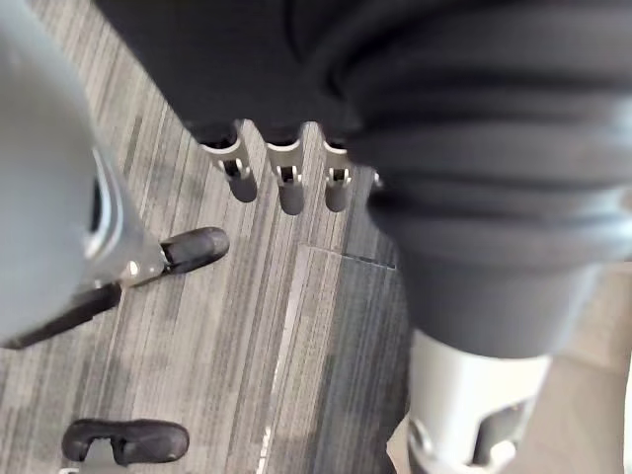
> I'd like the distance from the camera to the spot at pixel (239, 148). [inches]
Around 5.4 inches.
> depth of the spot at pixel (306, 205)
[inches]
Around 24.5 inches.
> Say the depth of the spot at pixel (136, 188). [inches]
Around 20.4 inches.
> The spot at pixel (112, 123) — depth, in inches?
Around 19.9 inches.
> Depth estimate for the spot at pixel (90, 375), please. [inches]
Around 19.6 inches.
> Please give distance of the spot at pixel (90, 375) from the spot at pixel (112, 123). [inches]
Around 16.7 inches.
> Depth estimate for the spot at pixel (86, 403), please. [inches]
Around 19.5 inches.
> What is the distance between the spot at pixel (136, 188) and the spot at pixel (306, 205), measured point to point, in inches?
Around 12.1 inches.
